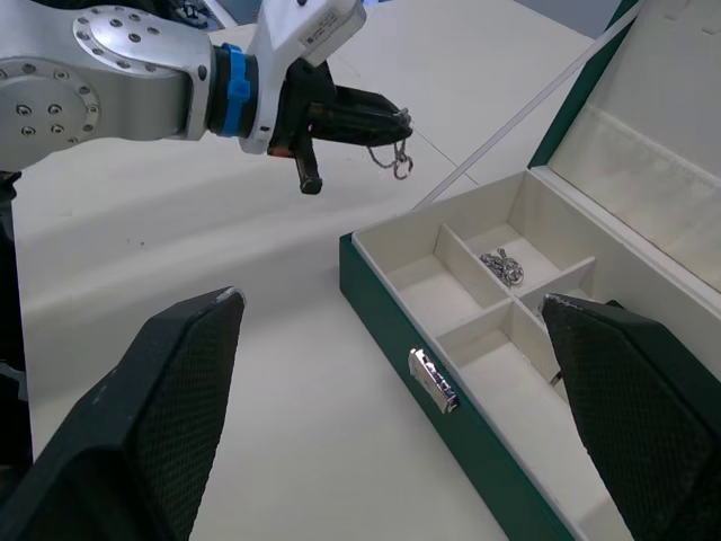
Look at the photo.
I'm trying to figure out how much farther back the spot at pixel x=268, y=60 is than the spot at pixel x=614, y=475. Any idea in meters? Answer in a sentence. It's 0.151 m deeper.
How far is the spot at pixel x=169, y=264 from where the picture was taken in meters? Tell me briefly. 0.348 m.
distance camera the spot at pixel x=90, y=338
In meters, please. Answer in a sentence. That's 0.302 m.
How far apart, point to point, are the spot at pixel x=442, y=121 and the spot at pixel x=236, y=123 in meters? Answer in a sentence. They're about 0.308 m apart.
checking depth order, the spot at pixel x=138, y=108 or the spot at pixel x=442, y=121 nearer the camera? Answer in a sentence. That's the spot at pixel x=138, y=108.
For this image, determine the depth of the spot at pixel x=236, y=123. In meters, please. Tell me briefly. About 0.248 m from the camera.
